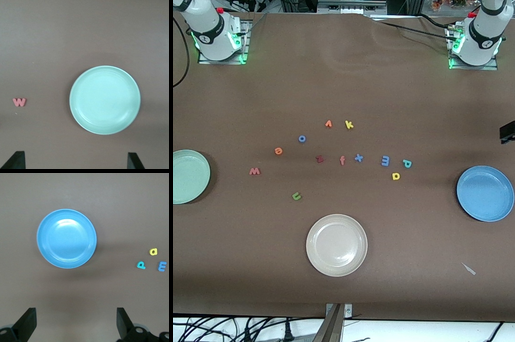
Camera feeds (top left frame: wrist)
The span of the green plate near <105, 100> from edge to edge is 7.9 in.
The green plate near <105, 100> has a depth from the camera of 20.1 in.
